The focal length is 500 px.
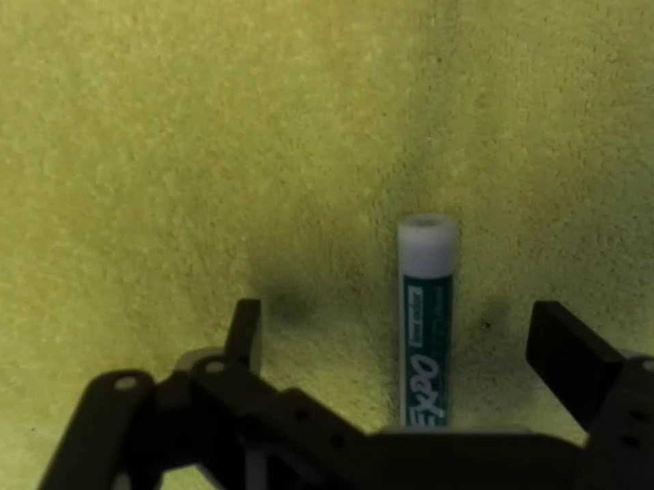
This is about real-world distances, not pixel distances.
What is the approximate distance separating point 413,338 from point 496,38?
9.7cm

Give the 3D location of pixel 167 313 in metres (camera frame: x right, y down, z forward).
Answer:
(-0.057, 0.024, 0.175)

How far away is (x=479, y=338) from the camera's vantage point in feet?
0.606

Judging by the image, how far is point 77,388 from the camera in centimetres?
18.4

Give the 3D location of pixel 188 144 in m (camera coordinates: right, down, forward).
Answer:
(-0.044, -0.032, 0.158)

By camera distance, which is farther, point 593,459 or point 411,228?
point 411,228

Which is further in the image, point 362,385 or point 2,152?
point 362,385

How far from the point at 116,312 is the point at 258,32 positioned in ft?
0.348

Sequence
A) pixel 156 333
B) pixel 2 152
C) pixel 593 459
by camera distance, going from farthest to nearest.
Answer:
pixel 156 333, pixel 2 152, pixel 593 459

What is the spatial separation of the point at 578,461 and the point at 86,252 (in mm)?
152

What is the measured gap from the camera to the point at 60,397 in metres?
0.186

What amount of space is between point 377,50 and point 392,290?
79 mm

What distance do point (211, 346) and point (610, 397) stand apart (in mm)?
126

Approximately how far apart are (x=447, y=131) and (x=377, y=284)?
0.056m

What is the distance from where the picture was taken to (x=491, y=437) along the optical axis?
96 millimetres

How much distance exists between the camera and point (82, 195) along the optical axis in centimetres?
16.0

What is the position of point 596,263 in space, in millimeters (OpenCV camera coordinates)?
(93, 7, 178)

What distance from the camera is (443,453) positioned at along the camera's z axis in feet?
0.299

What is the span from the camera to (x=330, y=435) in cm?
8.6

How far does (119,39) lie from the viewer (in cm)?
14.6

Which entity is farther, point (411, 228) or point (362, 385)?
point (362, 385)

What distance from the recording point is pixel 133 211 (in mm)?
163

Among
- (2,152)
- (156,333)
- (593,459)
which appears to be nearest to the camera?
(593,459)
